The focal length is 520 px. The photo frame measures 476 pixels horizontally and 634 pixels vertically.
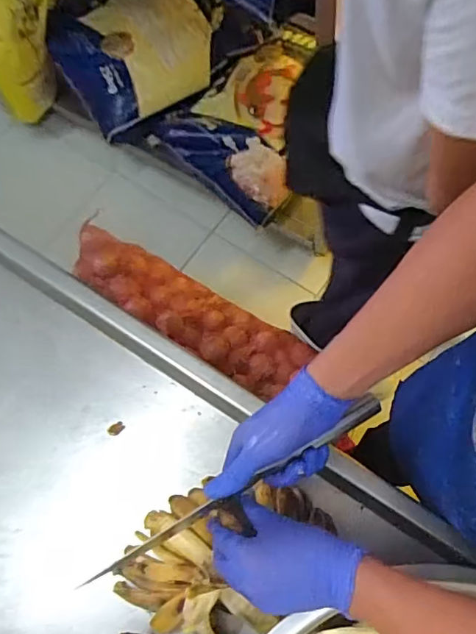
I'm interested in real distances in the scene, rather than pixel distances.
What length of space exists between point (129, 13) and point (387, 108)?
3.939 feet

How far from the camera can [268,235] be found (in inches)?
62.14

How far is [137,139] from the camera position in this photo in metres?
1.544

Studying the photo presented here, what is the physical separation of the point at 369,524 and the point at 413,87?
502 mm

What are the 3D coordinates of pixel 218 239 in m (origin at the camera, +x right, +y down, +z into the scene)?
(-0.040, -0.202, 1.605)

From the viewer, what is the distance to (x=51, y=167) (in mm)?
1666

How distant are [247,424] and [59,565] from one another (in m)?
0.330

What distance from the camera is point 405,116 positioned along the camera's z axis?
0.516 m

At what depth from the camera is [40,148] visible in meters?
1.682

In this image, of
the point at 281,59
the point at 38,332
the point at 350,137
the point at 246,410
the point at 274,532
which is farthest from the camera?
the point at 281,59

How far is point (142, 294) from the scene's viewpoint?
113.5cm

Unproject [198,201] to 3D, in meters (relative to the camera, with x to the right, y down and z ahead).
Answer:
(-0.099, -0.314, 1.669)

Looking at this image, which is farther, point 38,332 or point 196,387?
point 38,332

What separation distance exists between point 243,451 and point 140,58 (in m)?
1.306

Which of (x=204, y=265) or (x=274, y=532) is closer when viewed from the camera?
(x=274, y=532)

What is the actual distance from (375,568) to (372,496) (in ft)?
0.651

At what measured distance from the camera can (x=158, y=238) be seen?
157.8 cm

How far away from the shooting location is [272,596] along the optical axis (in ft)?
1.437

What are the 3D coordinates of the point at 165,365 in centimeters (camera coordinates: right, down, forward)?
(-8.8, 6.9, 68.7)

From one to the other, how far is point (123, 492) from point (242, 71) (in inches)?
45.89

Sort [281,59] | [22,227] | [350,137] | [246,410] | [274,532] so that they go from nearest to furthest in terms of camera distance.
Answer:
[274,532] < [350,137] < [246,410] < [281,59] < [22,227]

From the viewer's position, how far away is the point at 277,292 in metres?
1.537

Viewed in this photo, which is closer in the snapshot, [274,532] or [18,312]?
[274,532]
